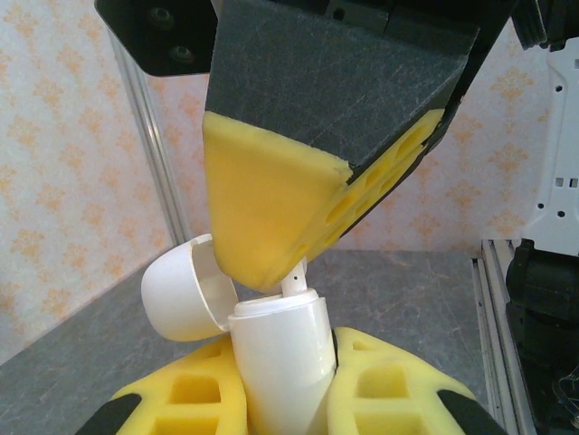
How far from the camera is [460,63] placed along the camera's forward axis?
6.9cm

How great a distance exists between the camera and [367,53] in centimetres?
7.2

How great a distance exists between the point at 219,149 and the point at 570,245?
37.4 cm

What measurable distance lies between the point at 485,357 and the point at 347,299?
0.214 meters

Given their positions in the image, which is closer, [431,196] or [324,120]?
[324,120]

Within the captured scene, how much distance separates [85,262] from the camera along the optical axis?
0.736 meters

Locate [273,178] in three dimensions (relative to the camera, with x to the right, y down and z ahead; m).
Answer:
(-0.002, -0.008, 0.072)

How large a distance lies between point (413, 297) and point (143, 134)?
71.4 centimetres

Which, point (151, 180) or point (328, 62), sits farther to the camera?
point (151, 180)

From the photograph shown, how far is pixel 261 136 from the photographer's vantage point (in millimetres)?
71

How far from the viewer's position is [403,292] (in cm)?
57.8

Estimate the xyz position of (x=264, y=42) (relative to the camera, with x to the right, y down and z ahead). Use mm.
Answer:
(-4, -38, 76)

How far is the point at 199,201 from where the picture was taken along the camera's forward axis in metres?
0.921

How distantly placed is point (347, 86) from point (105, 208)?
0.821 meters

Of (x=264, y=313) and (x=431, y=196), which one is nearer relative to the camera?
(x=264, y=313)

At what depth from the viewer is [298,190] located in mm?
71

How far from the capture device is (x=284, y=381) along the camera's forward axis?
7.4 cm
